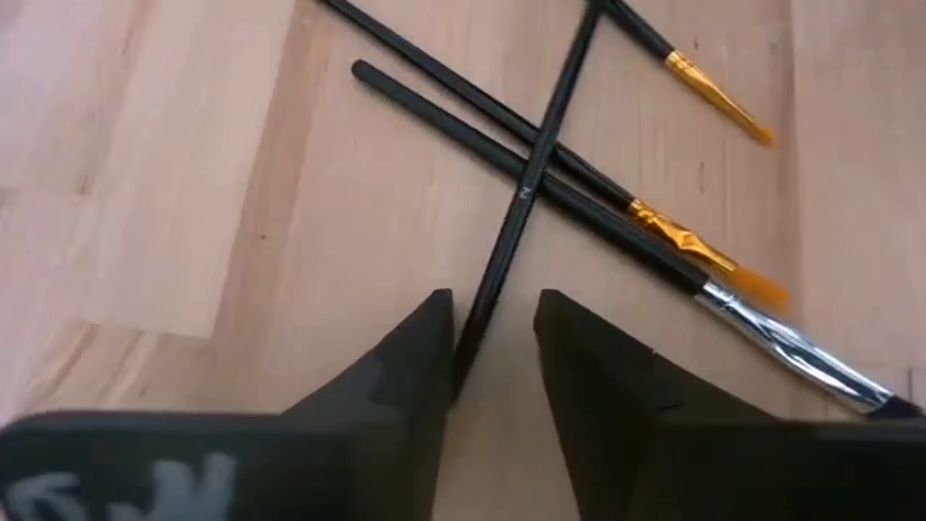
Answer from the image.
Operator: Sideways bump of the silver metal ferrule at (x=783, y=340) with the gripper: leading edge is left or right, camera view?
Robot: Right
Operator: If every pixel's x were replaced by width minus x, which side would the gold ferrule at (x=654, y=222) land on, left or right?
Robot: Left
